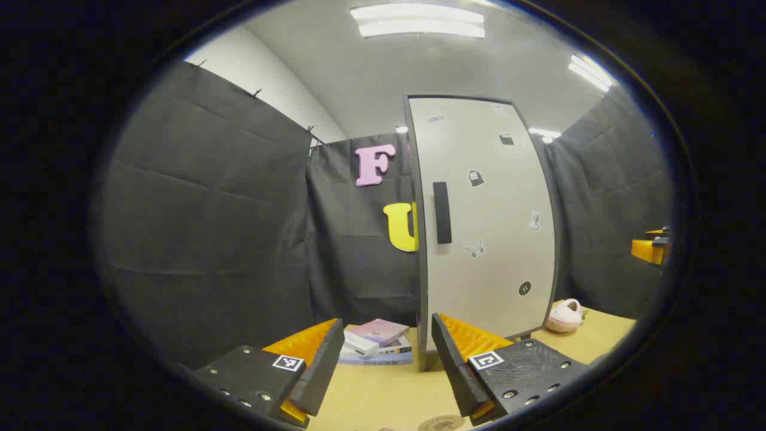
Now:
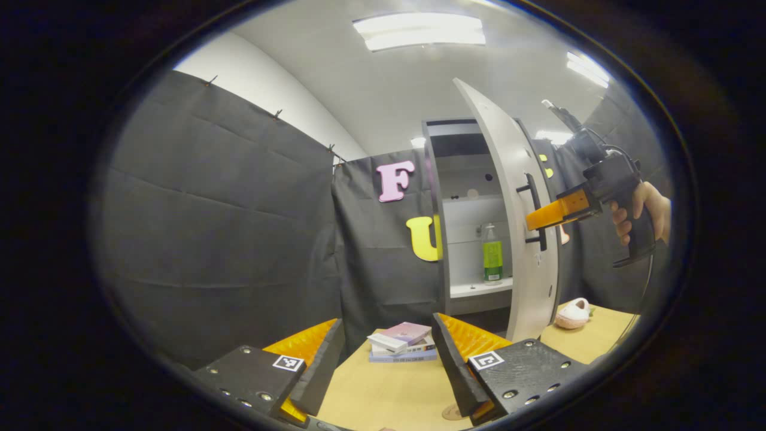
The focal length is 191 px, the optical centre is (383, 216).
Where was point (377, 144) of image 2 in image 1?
[357, 126]
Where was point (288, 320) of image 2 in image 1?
[253, 312]
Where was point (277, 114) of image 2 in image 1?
[256, 93]
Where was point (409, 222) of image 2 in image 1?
[386, 209]
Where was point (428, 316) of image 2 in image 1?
[405, 313]
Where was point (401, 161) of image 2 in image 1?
[381, 144]
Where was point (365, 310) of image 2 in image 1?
[337, 304]
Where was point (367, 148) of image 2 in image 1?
[347, 130]
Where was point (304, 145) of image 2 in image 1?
[281, 125]
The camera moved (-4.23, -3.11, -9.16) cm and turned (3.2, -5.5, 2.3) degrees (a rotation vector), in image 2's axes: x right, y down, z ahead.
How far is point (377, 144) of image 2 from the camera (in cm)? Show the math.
In image 1: (357, 126)
Lens distortion: too large to triangulate
Depth by eye ≈ 329.5 cm
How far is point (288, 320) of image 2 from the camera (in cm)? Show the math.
In image 1: (253, 312)
Lens distortion: too large to triangulate
Depth by eye ≈ 75.8 cm
